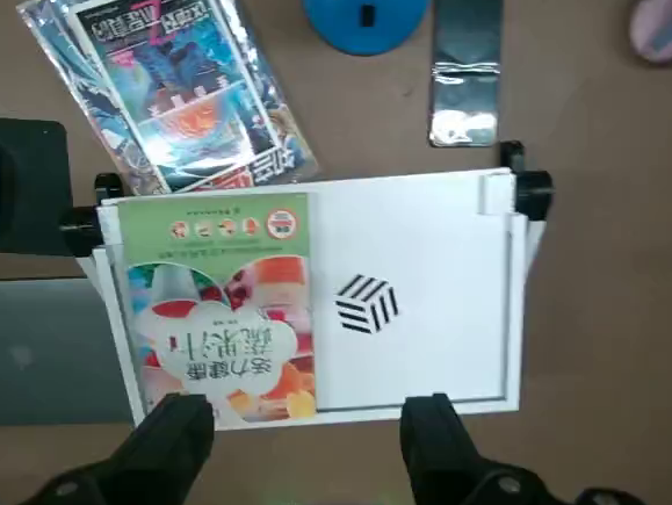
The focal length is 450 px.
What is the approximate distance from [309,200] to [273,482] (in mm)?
454

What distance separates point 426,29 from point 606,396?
0.540 metres

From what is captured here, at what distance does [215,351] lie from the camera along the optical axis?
1.507 ft

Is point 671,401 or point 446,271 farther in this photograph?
point 671,401

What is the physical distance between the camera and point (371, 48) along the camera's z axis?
499 millimetres

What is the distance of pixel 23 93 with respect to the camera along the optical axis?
0.518 metres

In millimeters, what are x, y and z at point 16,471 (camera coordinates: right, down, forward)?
(-467, 321, 643)

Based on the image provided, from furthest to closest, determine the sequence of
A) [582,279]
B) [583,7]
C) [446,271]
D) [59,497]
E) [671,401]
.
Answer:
[671,401] > [582,279] > [583,7] > [446,271] > [59,497]

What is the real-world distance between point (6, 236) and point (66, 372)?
193mm

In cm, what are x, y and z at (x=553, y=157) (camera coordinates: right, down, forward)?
(26.0, -11.4, 53.6)

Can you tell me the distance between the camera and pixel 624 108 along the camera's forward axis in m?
0.523

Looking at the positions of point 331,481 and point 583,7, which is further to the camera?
point 331,481

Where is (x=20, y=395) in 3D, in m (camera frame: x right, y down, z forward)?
(-0.435, 0.197, 0.608)

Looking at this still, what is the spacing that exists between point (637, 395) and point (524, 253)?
0.359 metres

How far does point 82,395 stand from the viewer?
23.95 inches

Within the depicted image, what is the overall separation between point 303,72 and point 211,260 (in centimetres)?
24.2

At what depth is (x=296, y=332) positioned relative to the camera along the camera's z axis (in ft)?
1.489

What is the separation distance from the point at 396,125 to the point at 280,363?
0.301m

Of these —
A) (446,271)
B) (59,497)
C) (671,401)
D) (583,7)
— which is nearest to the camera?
(59,497)

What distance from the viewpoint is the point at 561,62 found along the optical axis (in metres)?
0.511

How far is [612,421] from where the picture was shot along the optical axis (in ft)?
2.055

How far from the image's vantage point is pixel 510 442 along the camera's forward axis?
2.083 feet

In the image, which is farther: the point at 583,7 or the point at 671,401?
the point at 671,401
